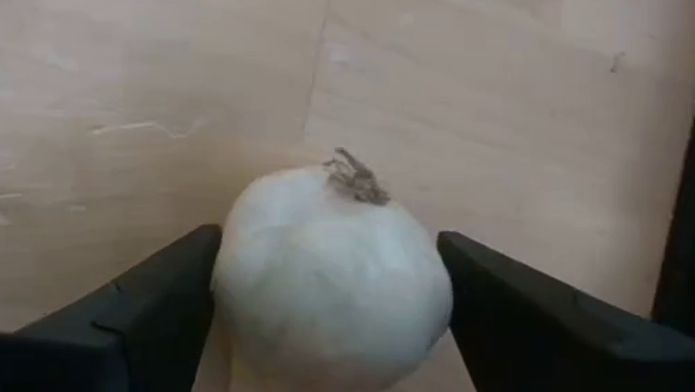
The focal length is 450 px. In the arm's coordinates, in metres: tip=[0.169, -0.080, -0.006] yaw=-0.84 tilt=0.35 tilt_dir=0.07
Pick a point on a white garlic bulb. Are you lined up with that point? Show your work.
White garlic bulb: pixel (333, 279)
Where the gripper would land: (336, 244)
Offset right in the image ≈ -0.009 m
Offset up in the image ≈ 0.000 m
Image right, in the arm's axes = (cos(yaw), sin(yaw)) = (cos(-0.84), sin(-0.84)) = (0.667, -0.745)
Image up, in the arm's axes = (-sin(yaw), cos(yaw)) = (0.745, 0.667)
Move = offset right × image right + offset up × image up = -0.009 × (0.667, -0.745) + 0.000 × (0.745, 0.667) = (-0.006, 0.007) m
Goal = tip + move = (0.169, -0.080) + (-0.006, 0.007) = (0.163, -0.073) m
Distance to move = √((-0.006)² + 0.007²) = 0.009 m
Lined up (within 0.02 m)? 0.009 < 0.02, so yes
